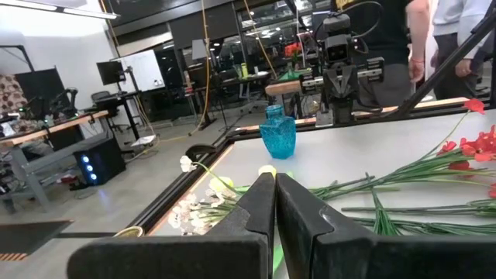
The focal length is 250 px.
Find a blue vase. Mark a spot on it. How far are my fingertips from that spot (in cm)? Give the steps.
Where the fingertips would meet: pixel (274, 185), depth ≈ 11.0 cm
Blue vase: pixel (277, 129), depth ≈ 59.7 cm
Forward = object depth − fingertip depth = 59.7 − 11.0 = 48.7 cm
Right of the fingertips ≈ 5.4 cm
Down from the fingertips ≈ -5.0 cm
Total distance = √(forward² + right² + down²) = √(48.7² + 5.4² + (-5.0)²) = 49.3 cm
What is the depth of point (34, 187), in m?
2.758
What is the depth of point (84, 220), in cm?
240.2
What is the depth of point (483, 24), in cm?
57.1
